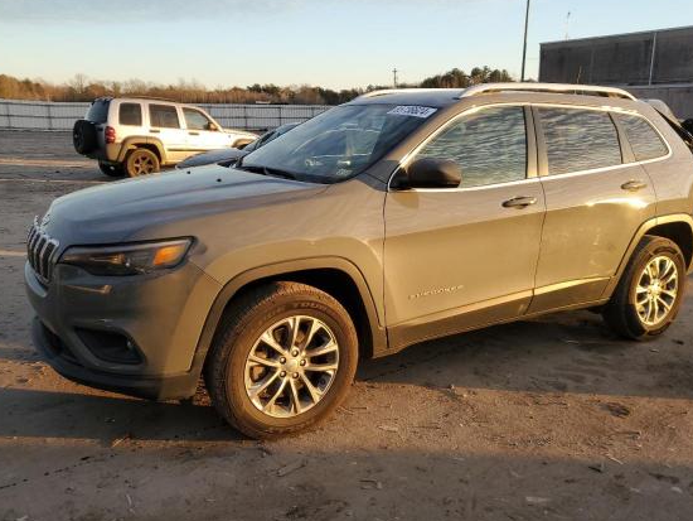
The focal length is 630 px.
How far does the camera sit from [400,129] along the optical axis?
3818mm

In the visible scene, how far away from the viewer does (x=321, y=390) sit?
3.45m

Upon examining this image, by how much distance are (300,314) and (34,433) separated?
157 cm

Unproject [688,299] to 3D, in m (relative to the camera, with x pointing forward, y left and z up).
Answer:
(6.03, -3.31, -0.38)

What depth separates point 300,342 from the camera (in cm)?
339

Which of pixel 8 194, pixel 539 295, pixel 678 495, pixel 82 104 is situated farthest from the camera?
pixel 82 104

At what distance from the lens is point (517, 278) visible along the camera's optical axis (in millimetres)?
4013

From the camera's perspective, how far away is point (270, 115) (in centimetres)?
3637

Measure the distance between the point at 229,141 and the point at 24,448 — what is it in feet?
43.1

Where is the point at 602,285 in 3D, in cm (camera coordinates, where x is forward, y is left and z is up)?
(450, -184, -18)

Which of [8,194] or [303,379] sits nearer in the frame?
[303,379]

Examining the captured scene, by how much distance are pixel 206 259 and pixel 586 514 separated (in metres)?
2.09

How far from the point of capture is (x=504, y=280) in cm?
396

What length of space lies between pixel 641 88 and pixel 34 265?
4982 cm

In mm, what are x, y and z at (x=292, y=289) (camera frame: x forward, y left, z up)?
(3261, 274, -149)

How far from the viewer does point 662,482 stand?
9.97 ft

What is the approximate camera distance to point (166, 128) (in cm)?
1450

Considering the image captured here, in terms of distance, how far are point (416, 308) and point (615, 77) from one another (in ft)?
213

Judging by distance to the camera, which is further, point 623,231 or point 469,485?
point 623,231

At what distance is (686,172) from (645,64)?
61870 millimetres

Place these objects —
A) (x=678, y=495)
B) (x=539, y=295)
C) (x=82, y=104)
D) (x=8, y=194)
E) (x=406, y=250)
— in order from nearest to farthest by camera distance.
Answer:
(x=678, y=495) → (x=406, y=250) → (x=539, y=295) → (x=8, y=194) → (x=82, y=104)

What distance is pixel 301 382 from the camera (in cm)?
341
